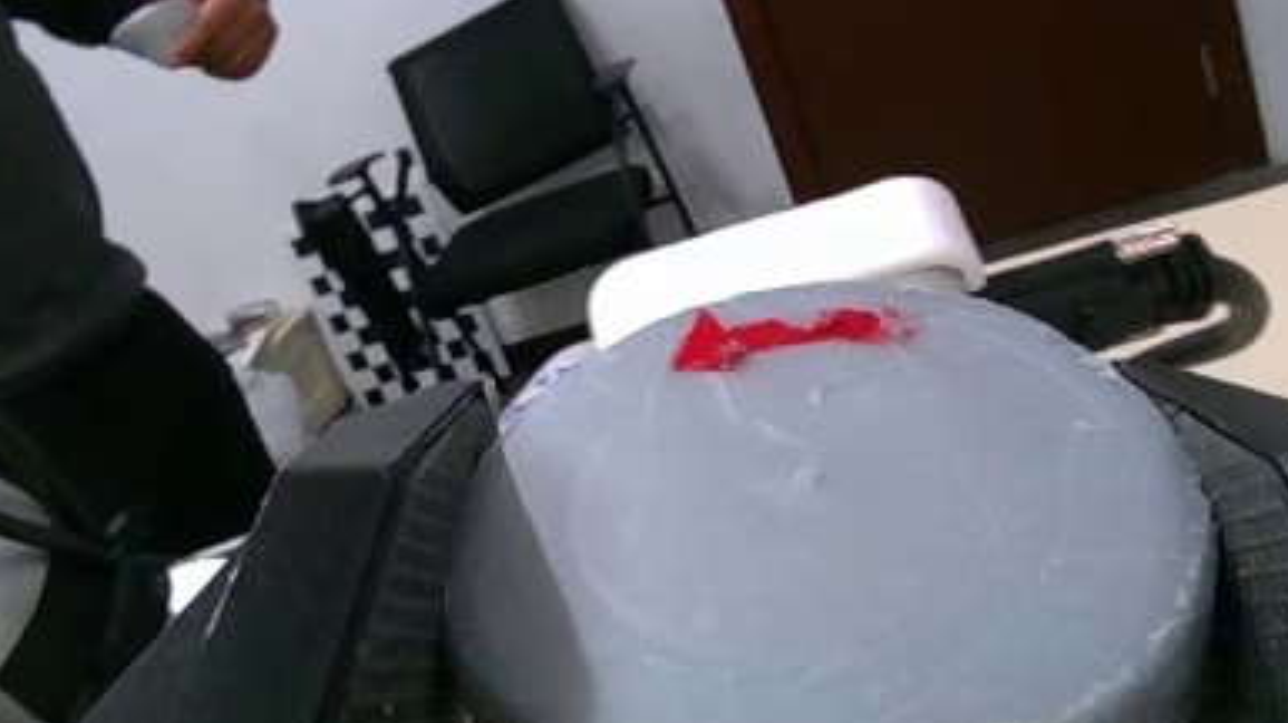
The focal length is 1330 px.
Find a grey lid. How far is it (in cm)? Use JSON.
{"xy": [828, 627], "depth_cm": 7.4}
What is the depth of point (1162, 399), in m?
0.09
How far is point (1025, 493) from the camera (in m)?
0.08
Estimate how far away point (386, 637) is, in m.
0.07
